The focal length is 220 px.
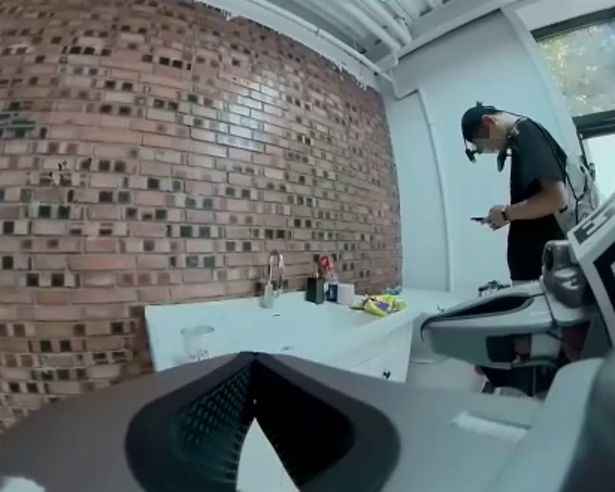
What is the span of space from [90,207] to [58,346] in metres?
0.53

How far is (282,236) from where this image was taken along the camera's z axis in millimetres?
1106

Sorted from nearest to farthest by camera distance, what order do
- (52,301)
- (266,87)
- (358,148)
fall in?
(52,301)
(266,87)
(358,148)

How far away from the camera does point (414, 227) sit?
1906 millimetres

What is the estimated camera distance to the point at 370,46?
1.93 meters

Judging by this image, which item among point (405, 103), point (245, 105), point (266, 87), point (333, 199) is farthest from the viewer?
point (405, 103)

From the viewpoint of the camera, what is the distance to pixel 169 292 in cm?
73.6

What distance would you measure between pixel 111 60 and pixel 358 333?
1.44 m

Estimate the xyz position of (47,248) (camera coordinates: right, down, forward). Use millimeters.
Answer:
(-852, 12, 437)

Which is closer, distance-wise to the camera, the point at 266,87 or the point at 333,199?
the point at 266,87

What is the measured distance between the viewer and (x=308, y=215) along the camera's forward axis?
4.024 feet

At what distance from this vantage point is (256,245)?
1.00m

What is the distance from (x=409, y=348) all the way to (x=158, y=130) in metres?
1.44

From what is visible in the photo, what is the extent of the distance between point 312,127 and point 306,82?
347 mm

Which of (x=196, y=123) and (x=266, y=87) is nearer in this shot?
(x=196, y=123)

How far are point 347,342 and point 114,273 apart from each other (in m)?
0.81

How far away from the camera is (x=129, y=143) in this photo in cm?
63.2

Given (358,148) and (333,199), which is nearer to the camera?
(333,199)

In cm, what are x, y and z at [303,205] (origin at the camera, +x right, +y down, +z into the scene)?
(-1.7, -22.0, 120.7)

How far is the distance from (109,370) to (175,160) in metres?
0.88

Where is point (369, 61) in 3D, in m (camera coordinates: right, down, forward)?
(0.599, -1.530, 1.615)

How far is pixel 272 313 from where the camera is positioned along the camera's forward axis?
3.037 feet

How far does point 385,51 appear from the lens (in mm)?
1841
